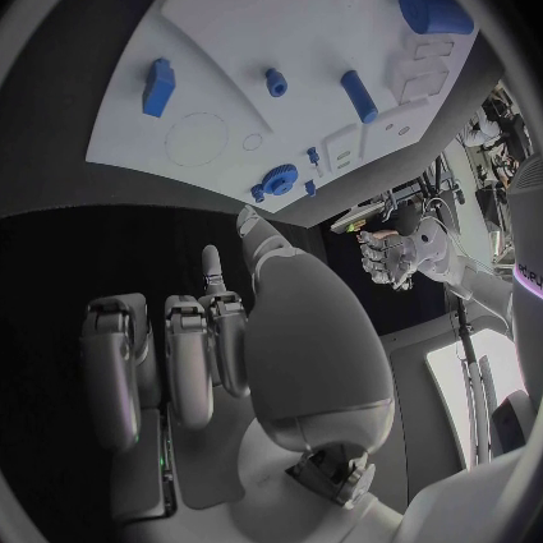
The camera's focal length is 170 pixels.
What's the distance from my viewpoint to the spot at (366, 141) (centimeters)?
22.4 centimeters
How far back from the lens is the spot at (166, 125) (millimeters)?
105 millimeters
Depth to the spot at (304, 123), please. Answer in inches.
6.6 inches
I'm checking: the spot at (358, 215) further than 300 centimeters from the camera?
no
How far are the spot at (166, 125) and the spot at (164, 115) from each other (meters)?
0.010 meters
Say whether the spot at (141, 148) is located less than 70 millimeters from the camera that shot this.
no
